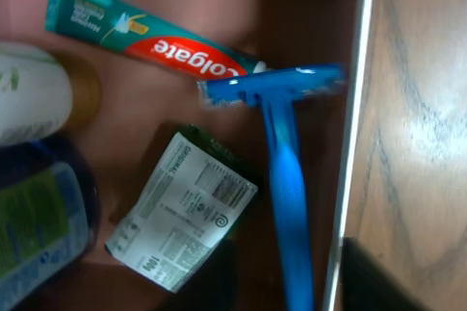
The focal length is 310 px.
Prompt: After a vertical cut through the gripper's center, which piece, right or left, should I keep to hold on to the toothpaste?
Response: Left

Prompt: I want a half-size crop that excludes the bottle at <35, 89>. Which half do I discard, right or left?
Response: Left

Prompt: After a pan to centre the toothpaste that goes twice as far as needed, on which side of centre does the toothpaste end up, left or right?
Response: Right

